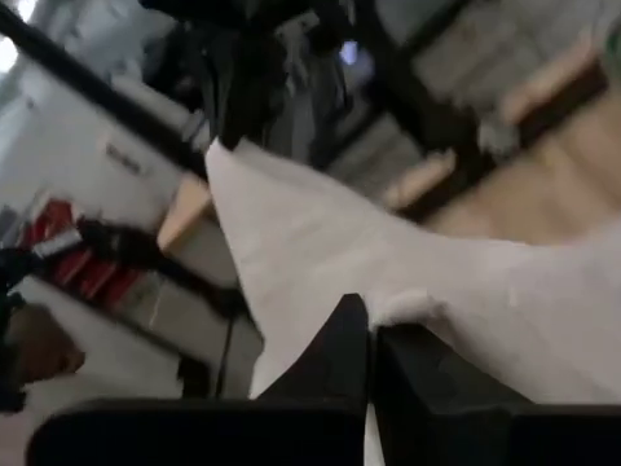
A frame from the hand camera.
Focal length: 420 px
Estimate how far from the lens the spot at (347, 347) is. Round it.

Around 3 in.

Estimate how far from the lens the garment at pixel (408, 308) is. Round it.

Around 3 in.

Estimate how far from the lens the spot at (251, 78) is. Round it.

Around 12 in.

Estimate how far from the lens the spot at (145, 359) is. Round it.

Around 96 in.

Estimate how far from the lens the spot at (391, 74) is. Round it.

Around 26 in.

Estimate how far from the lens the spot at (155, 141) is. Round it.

Around 28 in.

